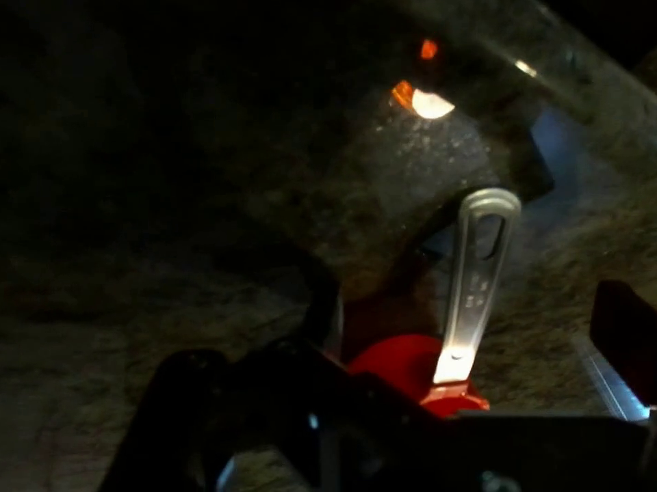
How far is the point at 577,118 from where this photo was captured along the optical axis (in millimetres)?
132

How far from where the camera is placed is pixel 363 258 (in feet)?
0.525

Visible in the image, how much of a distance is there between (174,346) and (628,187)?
16.2cm

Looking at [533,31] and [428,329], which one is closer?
[533,31]

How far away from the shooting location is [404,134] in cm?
12.5

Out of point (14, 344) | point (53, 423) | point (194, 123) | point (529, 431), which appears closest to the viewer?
point (529, 431)

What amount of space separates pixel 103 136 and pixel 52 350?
85mm

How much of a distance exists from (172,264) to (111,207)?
2.5cm

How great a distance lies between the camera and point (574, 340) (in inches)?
9.85

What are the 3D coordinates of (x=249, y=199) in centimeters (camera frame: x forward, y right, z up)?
(13.1, -2.0, 1.2)

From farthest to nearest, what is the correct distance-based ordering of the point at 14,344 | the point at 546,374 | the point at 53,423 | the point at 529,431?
the point at 546,374 → the point at 53,423 → the point at 14,344 → the point at 529,431

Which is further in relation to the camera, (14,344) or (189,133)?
(14,344)

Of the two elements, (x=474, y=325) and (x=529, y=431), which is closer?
(x=529, y=431)

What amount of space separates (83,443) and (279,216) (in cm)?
14.4

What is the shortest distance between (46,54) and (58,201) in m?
0.037

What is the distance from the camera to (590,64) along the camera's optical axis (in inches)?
5.01

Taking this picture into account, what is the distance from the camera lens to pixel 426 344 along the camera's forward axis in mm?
197

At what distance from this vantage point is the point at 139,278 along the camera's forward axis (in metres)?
0.146

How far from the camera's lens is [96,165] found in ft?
0.378

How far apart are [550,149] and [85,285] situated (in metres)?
0.135

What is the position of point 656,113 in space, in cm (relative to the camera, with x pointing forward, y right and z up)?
(14.6, 10.0, 4.1)

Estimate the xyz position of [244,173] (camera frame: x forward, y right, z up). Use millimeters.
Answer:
(124, -20, 18)

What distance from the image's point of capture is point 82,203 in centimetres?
12.2
